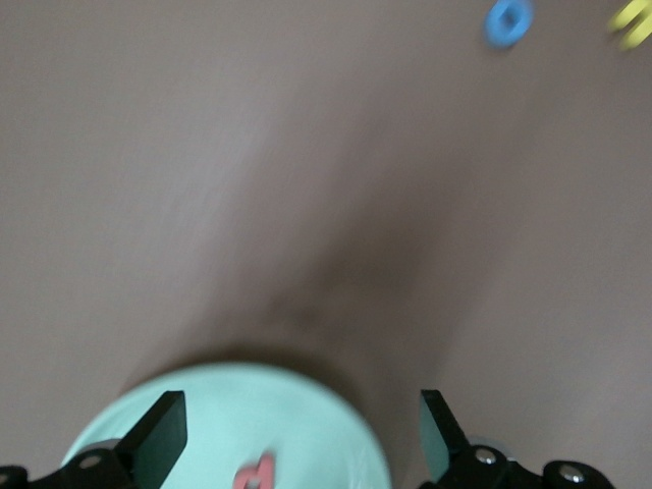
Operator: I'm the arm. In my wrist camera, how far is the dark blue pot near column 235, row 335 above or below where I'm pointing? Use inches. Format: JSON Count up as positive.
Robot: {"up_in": null}
